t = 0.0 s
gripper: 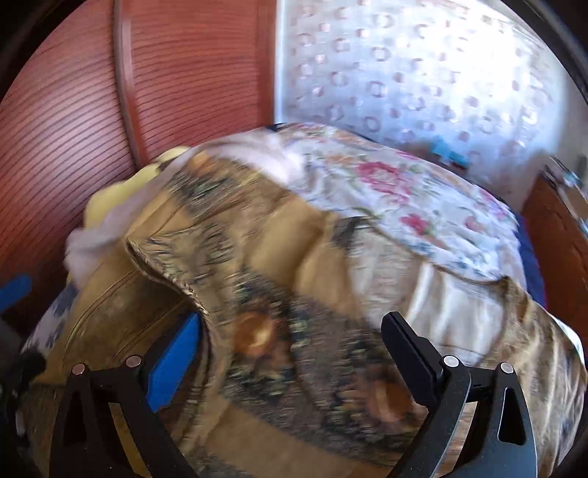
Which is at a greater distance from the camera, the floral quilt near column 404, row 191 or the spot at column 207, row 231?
The floral quilt near column 404, row 191.
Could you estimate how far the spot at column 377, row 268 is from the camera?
163 mm.
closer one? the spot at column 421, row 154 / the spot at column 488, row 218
The spot at column 488, row 218.
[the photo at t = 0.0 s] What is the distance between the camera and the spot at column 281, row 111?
1854 mm.
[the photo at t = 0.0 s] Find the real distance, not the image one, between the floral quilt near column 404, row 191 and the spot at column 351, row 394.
794 mm.
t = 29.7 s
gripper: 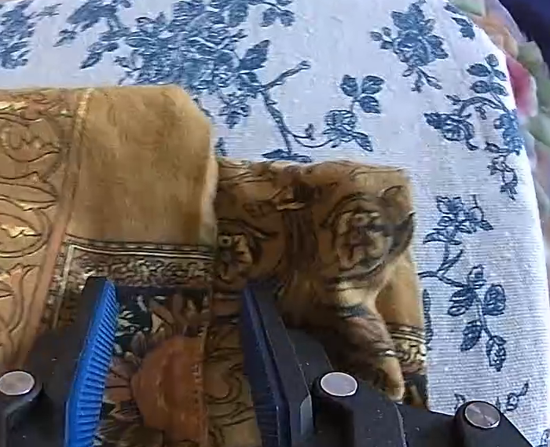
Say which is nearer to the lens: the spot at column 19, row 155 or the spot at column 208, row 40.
The spot at column 19, row 155.
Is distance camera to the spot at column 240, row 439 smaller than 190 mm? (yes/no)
Yes.
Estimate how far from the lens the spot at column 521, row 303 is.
134 mm.
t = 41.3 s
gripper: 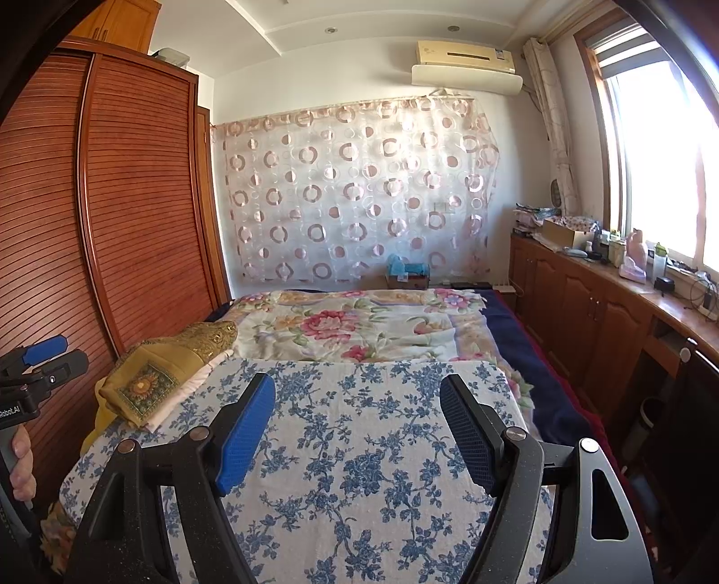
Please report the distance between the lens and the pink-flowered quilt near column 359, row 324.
1244 mm.
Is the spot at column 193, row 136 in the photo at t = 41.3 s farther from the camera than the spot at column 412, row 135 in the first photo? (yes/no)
No.
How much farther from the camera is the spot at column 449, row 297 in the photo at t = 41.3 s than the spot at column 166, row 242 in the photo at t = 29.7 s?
1281 mm.
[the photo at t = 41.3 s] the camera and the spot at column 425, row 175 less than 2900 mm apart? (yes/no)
Yes.
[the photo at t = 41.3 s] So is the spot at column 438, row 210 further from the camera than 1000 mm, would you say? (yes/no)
Yes.
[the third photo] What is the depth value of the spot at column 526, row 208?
1710 mm.
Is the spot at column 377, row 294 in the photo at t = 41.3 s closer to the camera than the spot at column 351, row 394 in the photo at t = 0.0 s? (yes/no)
No.
